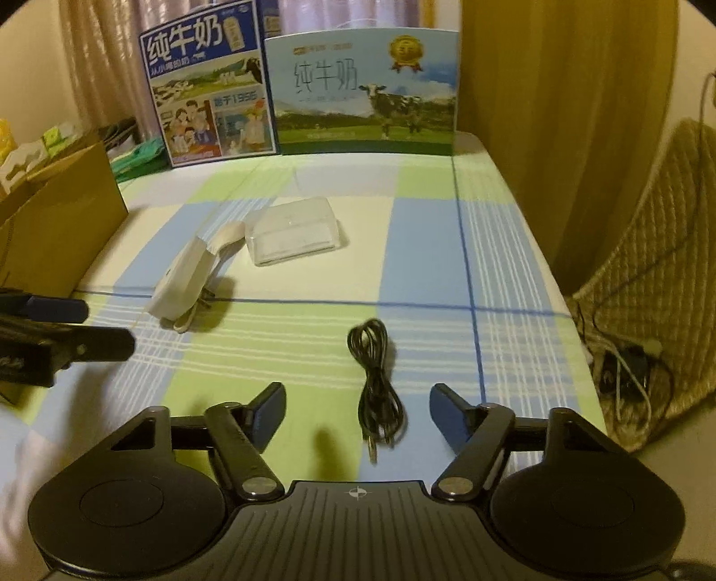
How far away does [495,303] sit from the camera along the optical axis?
0.838 feet

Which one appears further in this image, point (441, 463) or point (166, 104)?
point (166, 104)

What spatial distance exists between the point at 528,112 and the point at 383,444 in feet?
2.06

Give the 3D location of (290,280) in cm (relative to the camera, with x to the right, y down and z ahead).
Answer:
(-5.8, -2.4, 28.7)

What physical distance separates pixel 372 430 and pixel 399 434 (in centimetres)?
1.7

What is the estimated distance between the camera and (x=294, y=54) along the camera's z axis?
364mm

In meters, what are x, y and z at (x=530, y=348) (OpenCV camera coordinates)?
(0.129, 0.030, 0.224)

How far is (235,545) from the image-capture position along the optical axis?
4.0cm

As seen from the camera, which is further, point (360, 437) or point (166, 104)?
point (166, 104)

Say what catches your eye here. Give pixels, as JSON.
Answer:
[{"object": "coiled black cable", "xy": [376, 371]}]

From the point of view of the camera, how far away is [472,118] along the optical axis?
1.718 feet

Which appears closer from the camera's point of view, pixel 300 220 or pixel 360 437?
pixel 360 437

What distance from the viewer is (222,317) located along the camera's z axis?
0.26 meters

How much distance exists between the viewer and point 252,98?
0.42 m

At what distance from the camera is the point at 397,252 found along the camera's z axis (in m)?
0.30

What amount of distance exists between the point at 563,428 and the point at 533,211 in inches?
28.16

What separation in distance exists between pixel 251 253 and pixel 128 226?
24.2 cm

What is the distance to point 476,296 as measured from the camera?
10.34 inches
